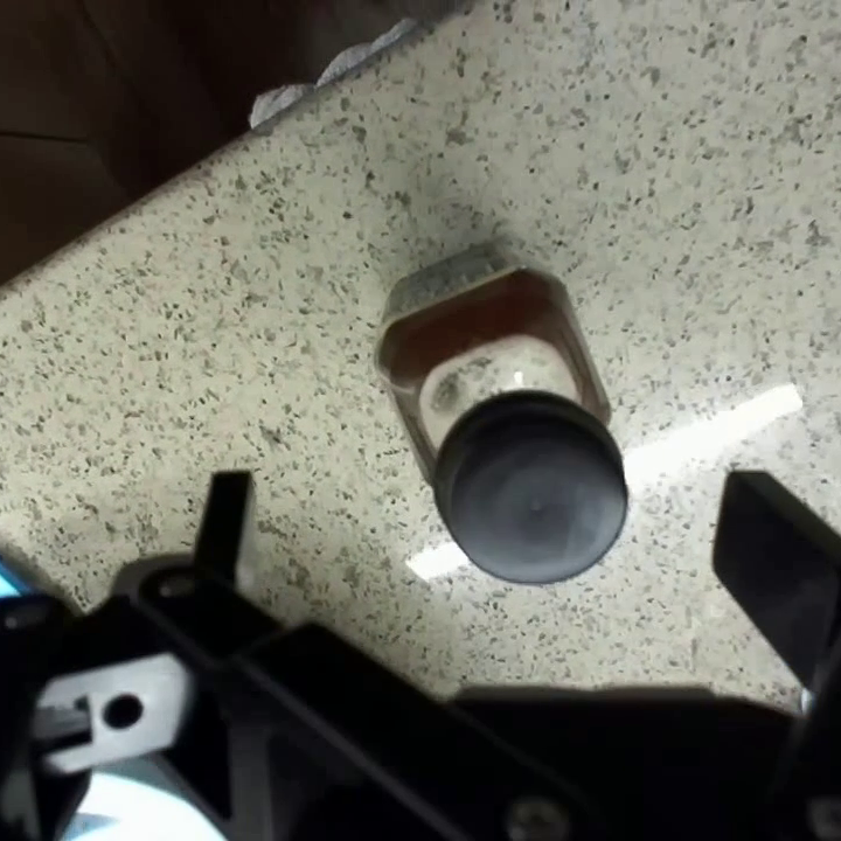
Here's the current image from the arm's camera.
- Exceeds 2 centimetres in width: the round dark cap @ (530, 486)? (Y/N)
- Y
